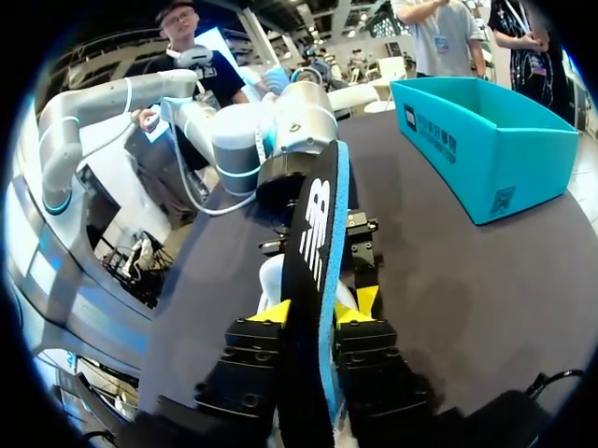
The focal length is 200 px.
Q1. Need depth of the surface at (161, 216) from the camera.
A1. I'd estimate 244.6 centimeters.

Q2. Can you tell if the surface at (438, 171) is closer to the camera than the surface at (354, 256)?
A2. No.

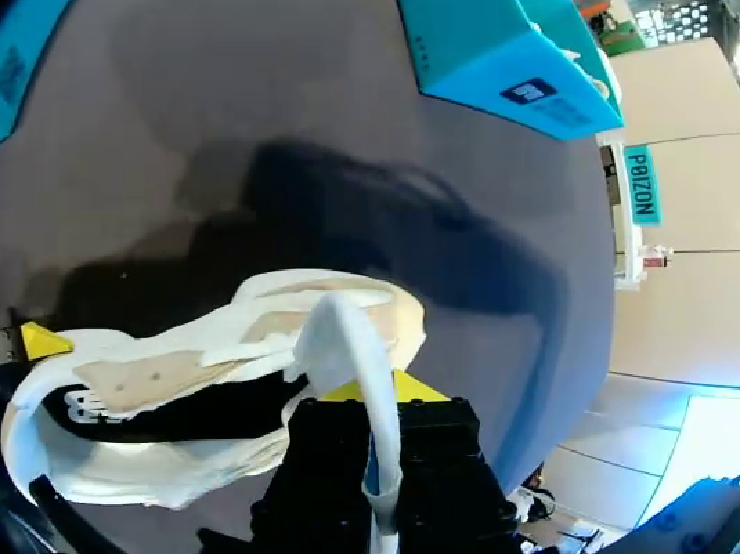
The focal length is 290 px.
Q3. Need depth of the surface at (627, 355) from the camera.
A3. I'd estimate 130.0 centimeters.

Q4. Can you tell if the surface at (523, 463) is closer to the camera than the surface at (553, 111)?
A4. No.

